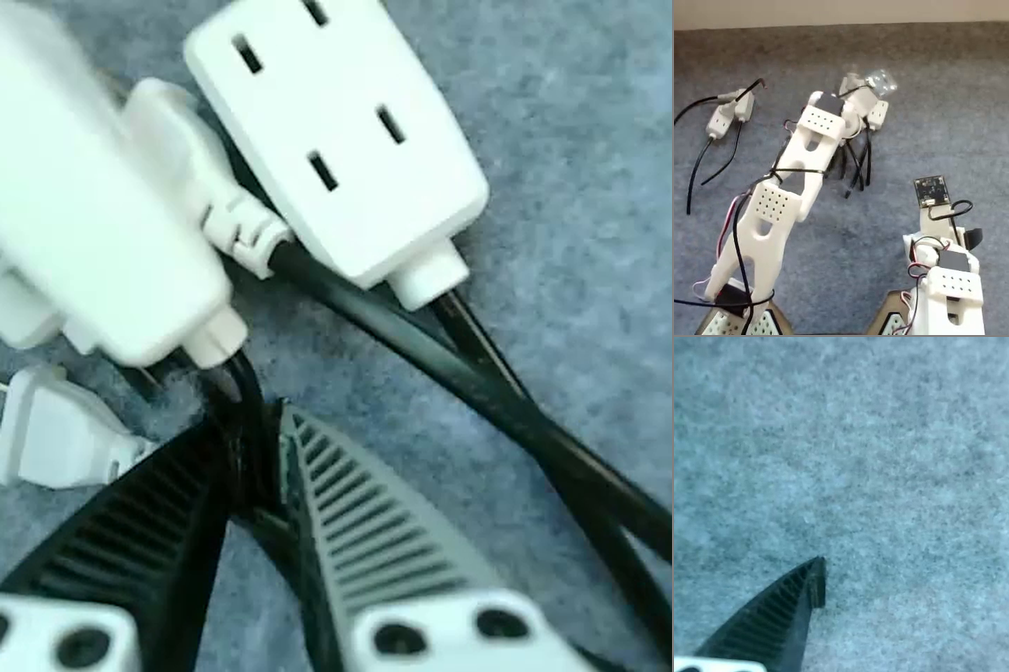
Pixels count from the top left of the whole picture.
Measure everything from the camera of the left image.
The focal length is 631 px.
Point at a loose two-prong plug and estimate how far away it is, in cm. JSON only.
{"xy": [53, 427], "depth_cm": 13.7}
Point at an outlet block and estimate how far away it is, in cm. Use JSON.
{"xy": [339, 133], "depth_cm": 10.3}
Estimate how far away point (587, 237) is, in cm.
11.5
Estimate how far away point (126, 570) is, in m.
0.090
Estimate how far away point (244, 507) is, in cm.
12.3
